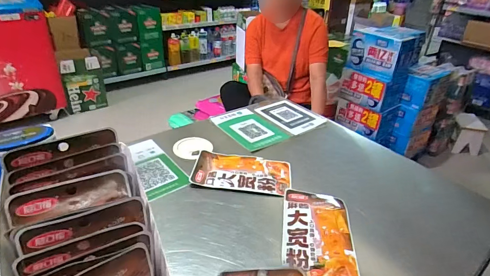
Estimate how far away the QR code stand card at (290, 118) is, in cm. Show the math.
Edges: (254, 109), (327, 120)
Physical span ~ 16.3 cm
Span in the image = sqrt((327 - 254)**2 + (120 - 109)**2) = 74 px
Focal length ~ 320 px
Depth = focal length * physical span / span in the image = 320 * 16.3 / 74 = 70.5 cm
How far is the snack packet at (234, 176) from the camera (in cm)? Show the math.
Edges: (193, 167), (291, 178)
Physical span ~ 15.7 cm
Span in the image = sqrt((291 - 193)**2 + (178 - 167)**2) = 99 px
Depth = focal length * physical span / span in the image = 320 * 15.7 / 99 = 50.7 cm
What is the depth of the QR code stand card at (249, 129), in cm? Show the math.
Edges: (210, 119), (290, 136)
Physical span ~ 16.6 cm
Span in the image = sqrt((290 - 210)**2 + (136 - 119)**2) = 82 px
Depth = focal length * physical span / span in the image = 320 * 16.6 / 82 = 64.8 cm
